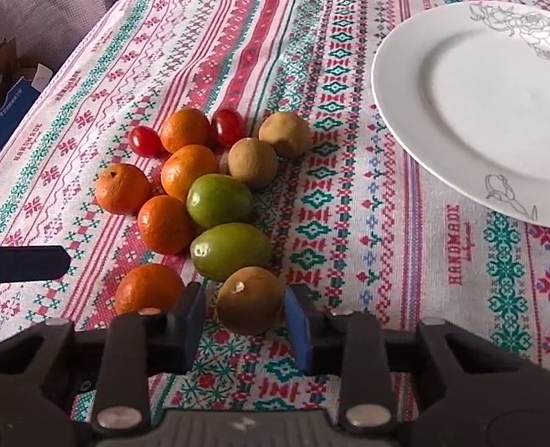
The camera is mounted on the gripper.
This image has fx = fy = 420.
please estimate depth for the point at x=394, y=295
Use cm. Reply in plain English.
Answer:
Looks like 18.1 centimeters.
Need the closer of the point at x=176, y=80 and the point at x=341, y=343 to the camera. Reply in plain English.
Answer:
The point at x=341, y=343 is nearer the lens.
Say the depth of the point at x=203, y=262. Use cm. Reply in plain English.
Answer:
I'd say 19.0 centimeters.
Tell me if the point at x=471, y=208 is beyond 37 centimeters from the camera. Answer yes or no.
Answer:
No.
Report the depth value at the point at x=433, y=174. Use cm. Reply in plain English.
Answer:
Close to 19.4 centimeters.
